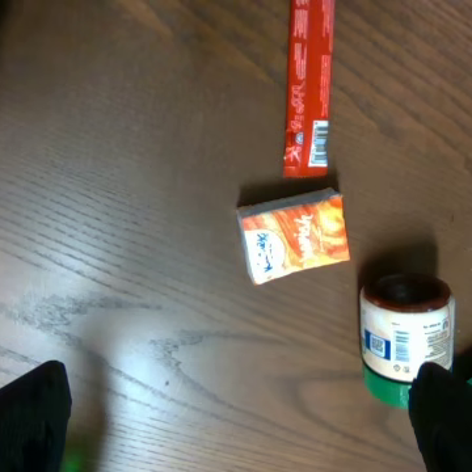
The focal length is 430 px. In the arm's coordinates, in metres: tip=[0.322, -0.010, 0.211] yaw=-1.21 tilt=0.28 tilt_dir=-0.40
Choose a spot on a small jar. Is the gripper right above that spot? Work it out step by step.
Small jar: pixel (407, 302)
Spot straight below the gripper: (175, 206)
Error right in the image ≈ 0.159 m
Error up in the image ≈ -0.064 m
Image right, in the arm's axes = (cos(yaw), sin(yaw)) = (cos(-1.21), sin(-1.21)) = (0.353, -0.936)
Image up, in the arm's axes = (-sin(yaw), cos(yaw)) = (0.936, 0.353)
Move = error right × image right + error up × image up = 0.159 × (0.353, -0.936) + (-0.064) × (0.936, 0.353) = (-0.004, -0.171) m
Target = tip + move = (0.322, -0.010) + (-0.004, -0.171) = (0.318, -0.181) m
Length of the move = √((-0.004)² + (-0.171)²) = 0.171 m
Lined up (within 0.02 m)? 0.171 ≥ 0.02, so no
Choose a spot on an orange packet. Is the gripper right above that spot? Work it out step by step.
Orange packet: pixel (293, 228)
Spot straight below the gripper: (175, 206)
Error right in the image ≈ 0.078 m
Error up in the image ≈ -0.012 m
Image right, in the arm's axes = (cos(yaw), sin(yaw)) = (cos(-1.21), sin(-1.21)) = (0.353, -0.936)
Image up, in the arm's axes = (-sin(yaw), cos(yaw)) = (0.936, 0.353)
Move = error right × image right + error up × image up = 0.078 × (0.353, -0.936) + (-0.012) × (0.936, 0.353) = (0.016, -0.077) m
Target = tip + move = (0.322, -0.010) + (0.016, -0.077) = (0.338, -0.087) m
Length of the move = √(0.016² + (-0.077)²) = 0.079 m
Lined up (within 0.02 m)? 0.079 ≥ 0.02, so no
